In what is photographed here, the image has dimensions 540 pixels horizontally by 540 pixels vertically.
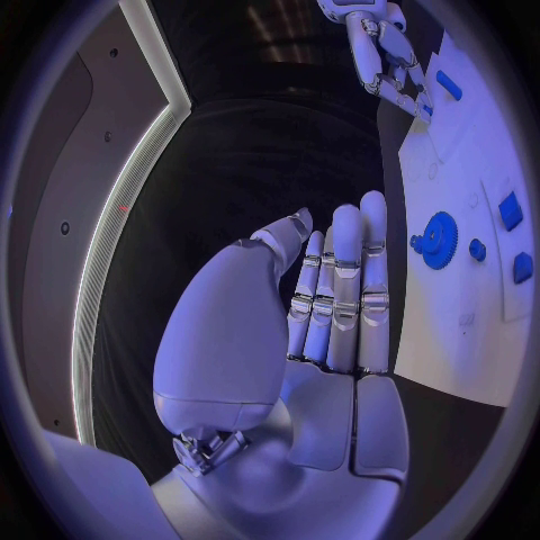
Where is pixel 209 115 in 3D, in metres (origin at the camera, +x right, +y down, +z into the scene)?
(-0.502, -1.012, 0.927)

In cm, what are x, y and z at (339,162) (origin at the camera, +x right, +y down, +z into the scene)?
(35.0, -45.6, 67.7)

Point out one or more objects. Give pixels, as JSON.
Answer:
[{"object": "blue gear", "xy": [437, 239]}]

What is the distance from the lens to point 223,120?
2.868 ft

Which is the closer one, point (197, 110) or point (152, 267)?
point (152, 267)

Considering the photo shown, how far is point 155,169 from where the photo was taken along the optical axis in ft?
2.818

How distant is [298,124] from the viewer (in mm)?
769

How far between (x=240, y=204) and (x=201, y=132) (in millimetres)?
700

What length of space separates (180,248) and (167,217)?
0.709 feet

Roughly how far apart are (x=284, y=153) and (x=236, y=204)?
346mm

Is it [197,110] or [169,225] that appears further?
[197,110]

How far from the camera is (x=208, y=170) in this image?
2.504ft

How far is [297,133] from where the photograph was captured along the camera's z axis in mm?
755

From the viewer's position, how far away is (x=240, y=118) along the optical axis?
853 mm

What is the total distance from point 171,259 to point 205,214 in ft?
0.797

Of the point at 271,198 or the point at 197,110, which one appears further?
the point at 197,110

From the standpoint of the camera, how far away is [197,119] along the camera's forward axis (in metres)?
0.939

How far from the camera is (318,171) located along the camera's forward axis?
0.682m
